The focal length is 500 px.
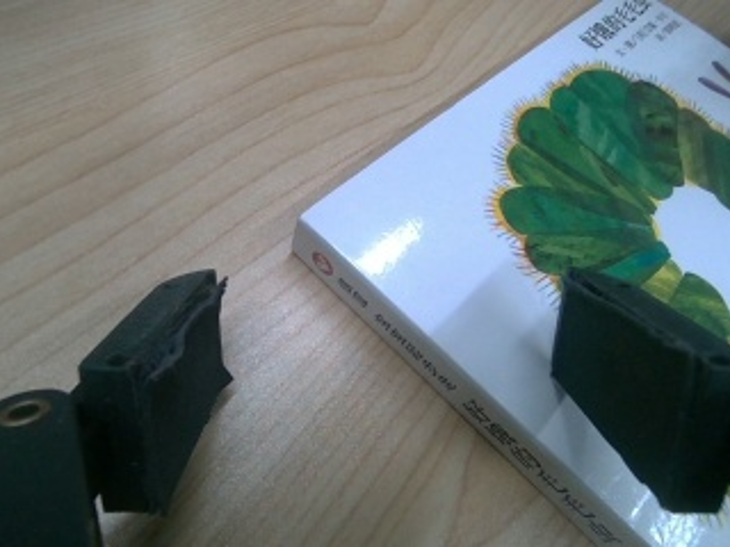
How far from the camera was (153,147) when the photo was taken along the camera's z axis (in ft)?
0.421

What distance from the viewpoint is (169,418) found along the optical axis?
0.071 m

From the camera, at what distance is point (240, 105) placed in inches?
5.55

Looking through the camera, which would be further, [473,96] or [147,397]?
[473,96]

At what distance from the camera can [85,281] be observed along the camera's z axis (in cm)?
10.8

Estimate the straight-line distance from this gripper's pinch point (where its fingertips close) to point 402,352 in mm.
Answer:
12

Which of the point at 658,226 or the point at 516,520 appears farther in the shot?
the point at 658,226

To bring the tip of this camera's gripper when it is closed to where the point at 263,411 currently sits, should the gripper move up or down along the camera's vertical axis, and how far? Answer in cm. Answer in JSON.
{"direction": "down", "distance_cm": 2.2}

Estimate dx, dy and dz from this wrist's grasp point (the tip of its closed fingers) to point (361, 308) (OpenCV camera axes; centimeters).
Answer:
(-0.4, 0.1, 0.3)

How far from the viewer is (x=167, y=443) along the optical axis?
70 mm

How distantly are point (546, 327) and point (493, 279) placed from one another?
1.6cm

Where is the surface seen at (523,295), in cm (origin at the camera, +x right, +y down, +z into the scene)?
(3.6, 0.5, 11.6)

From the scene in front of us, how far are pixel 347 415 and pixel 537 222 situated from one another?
0.219ft

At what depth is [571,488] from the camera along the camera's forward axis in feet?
0.339

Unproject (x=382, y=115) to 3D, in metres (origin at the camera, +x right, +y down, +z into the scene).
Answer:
(0.005, -0.049, 0.152)

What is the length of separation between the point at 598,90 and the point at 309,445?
13.8 centimetres

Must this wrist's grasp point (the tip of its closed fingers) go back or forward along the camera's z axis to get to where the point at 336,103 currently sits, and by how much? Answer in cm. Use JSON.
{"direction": "forward", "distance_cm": 3.6}

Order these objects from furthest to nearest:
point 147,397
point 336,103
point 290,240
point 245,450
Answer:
point 336,103
point 290,240
point 245,450
point 147,397

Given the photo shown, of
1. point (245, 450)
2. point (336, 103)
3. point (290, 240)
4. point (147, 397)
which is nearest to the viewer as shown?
point (147, 397)

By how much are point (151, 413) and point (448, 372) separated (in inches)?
2.48

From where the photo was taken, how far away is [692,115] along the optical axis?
16.5cm

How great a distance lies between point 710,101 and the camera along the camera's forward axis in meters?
0.172

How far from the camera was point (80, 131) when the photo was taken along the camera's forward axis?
12.5cm

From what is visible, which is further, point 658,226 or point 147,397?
point 658,226

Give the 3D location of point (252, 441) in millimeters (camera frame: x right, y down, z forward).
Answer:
(-24, 35, 102)

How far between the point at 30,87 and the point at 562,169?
14.6 cm

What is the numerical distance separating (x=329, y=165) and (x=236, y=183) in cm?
2.7
